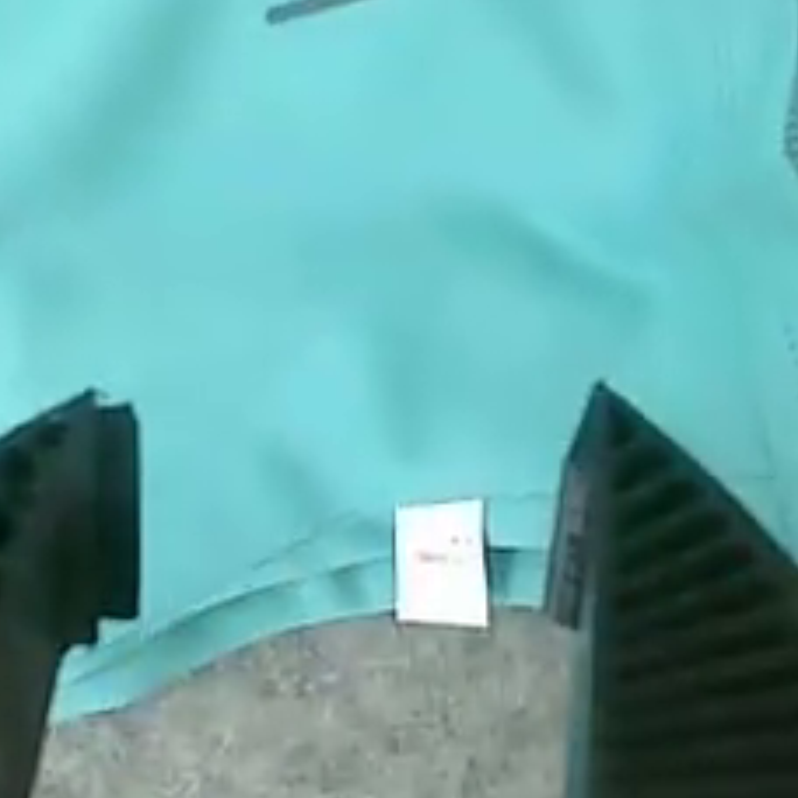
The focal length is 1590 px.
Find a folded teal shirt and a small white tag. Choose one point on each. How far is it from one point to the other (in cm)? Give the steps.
Folded teal shirt: pixel (288, 180), depth ≈ 22.5 cm
Small white tag: pixel (442, 561), depth ≈ 22.6 cm
Difference in the image plane ≈ 5.9 cm
Depth difference = 22.6 - 22.5 = 0.1 cm
Straight-line distance = √(difference in the image plane² + depth difference²) = √(5.9² + 0.1²) = 5.9 cm
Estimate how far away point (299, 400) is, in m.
0.224
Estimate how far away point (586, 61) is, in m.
0.218
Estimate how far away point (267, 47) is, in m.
0.223
